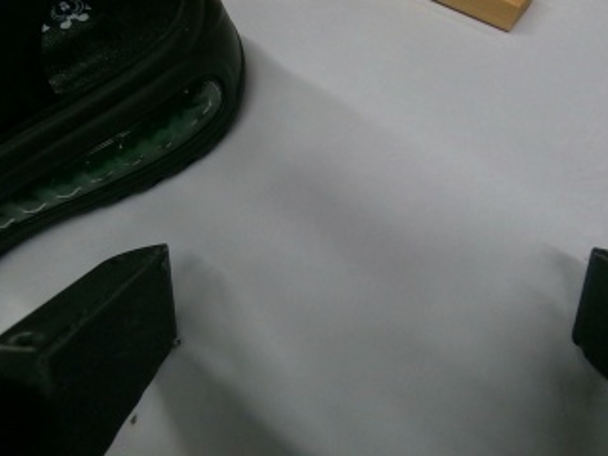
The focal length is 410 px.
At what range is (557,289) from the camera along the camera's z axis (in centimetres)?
10.5

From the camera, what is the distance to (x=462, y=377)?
3.90 inches

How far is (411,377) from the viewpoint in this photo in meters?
0.100

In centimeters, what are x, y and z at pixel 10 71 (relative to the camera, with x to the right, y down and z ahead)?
(-6.3, -3.4, 9.3)

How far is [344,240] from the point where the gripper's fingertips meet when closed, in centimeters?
0.7

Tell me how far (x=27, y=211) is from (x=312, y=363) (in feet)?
0.278

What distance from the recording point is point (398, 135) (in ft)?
0.421

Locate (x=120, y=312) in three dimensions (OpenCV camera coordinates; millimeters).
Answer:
(-30, 14, 70)

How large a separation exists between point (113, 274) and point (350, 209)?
6.6 centimetres

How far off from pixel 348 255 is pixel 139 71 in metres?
0.070

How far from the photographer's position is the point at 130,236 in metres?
0.122

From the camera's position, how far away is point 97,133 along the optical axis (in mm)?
104

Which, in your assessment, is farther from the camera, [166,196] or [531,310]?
[166,196]

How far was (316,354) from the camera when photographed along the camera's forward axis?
0.342 ft

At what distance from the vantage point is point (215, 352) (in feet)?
0.350

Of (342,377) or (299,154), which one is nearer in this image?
(342,377)

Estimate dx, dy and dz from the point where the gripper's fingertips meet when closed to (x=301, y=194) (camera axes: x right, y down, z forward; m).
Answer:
(-0.017, -0.016, 0.011)

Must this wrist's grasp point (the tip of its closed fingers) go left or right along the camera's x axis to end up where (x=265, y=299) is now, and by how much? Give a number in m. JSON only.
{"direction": "left", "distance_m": 0.027}

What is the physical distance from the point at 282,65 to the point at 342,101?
26 mm

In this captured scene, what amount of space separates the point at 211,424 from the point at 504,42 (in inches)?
5.98

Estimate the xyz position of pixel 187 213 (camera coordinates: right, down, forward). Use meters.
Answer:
(-0.034, -0.004, 0.123)

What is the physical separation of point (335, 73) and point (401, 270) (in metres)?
0.073

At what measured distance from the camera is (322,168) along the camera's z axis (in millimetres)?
126

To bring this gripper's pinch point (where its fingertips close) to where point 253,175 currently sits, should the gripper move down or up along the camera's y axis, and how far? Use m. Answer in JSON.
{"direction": "up", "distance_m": 0.022}
